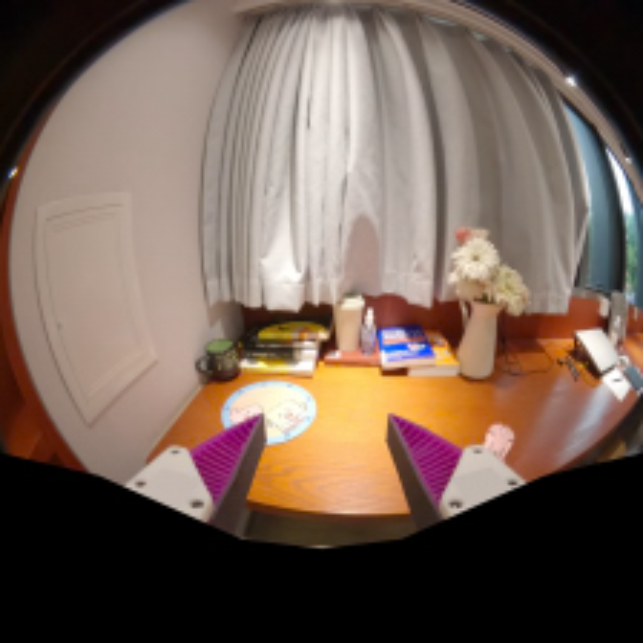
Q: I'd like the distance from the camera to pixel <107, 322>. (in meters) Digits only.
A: 0.316
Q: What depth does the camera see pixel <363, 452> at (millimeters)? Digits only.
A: 419
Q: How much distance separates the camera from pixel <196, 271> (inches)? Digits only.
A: 23.3
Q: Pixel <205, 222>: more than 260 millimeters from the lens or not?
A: yes
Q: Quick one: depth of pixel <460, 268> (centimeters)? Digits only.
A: 49.2
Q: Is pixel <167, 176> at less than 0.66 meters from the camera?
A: yes
